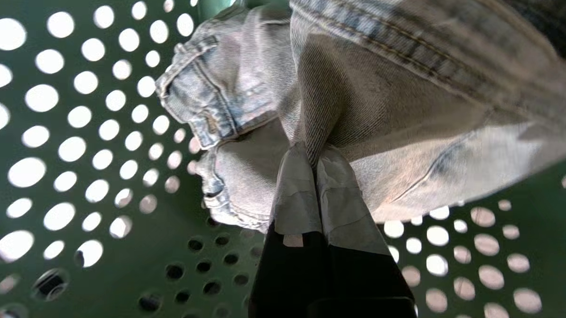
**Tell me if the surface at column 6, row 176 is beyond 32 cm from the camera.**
no

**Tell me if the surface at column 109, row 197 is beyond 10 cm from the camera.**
yes

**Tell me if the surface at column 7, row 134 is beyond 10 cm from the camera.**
yes

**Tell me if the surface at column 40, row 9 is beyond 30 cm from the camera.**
no

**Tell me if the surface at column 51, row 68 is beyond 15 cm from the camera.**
yes

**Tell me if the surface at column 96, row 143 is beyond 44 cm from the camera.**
no

